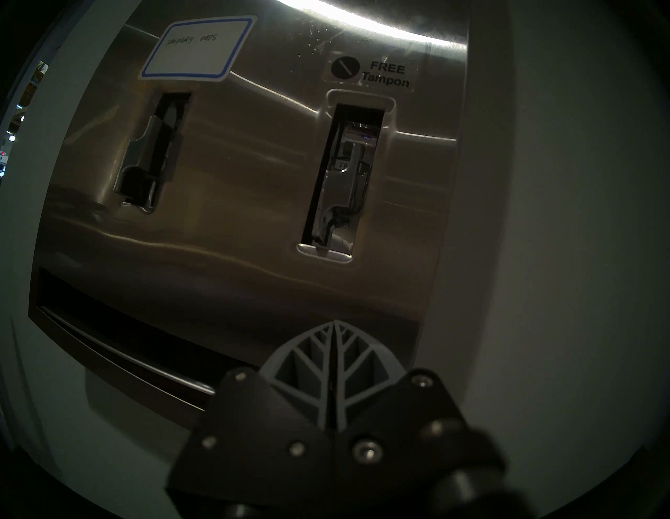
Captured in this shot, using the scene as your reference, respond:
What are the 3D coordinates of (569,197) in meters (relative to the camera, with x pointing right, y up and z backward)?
(0.211, 0.053, -0.189)

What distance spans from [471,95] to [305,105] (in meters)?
0.154

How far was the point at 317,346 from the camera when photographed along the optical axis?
9.9cm

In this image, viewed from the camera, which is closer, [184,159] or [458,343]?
[184,159]

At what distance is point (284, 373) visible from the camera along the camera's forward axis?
87 millimetres

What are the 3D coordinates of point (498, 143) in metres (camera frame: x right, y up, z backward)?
(0.142, 0.097, -0.196)

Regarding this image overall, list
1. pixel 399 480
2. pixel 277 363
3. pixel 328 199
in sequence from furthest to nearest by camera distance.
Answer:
pixel 328 199 → pixel 277 363 → pixel 399 480

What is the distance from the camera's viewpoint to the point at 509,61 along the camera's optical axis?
20.2cm

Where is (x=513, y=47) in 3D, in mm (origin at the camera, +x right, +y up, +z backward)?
(189, 216, -203)

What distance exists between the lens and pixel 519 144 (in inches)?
7.68

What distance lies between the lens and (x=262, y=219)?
6.10 inches

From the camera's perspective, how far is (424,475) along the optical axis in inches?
1.68

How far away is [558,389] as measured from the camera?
0.178 m

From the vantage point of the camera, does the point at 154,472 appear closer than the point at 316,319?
No

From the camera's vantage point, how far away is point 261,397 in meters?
0.067

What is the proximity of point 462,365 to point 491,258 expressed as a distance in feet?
0.283

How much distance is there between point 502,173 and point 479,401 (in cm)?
18.7

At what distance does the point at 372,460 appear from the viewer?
47mm

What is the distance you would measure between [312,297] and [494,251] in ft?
0.487

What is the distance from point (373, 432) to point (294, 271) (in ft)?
0.350

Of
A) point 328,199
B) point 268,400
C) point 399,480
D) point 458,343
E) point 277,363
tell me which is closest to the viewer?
point 399,480

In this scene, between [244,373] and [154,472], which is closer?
[244,373]

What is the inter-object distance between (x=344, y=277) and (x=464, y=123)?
172 millimetres
